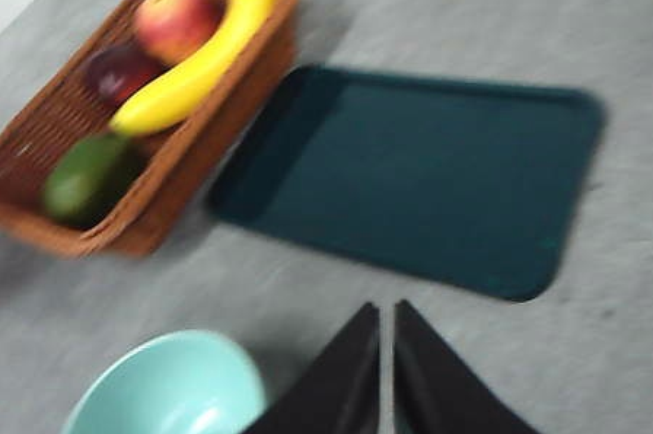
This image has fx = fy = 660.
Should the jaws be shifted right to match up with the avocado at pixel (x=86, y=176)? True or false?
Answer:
false
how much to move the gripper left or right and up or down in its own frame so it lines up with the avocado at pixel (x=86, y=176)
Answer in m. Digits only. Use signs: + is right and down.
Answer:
-0.22, 0.11
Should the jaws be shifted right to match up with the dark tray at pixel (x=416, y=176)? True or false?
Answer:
true
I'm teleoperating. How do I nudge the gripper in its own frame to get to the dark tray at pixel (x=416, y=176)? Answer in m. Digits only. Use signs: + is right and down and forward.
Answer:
0.02, 0.10, 0.31
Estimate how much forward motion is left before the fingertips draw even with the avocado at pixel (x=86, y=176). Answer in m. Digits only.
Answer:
0.34
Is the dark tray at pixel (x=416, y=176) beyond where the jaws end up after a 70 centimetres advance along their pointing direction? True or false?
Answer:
false
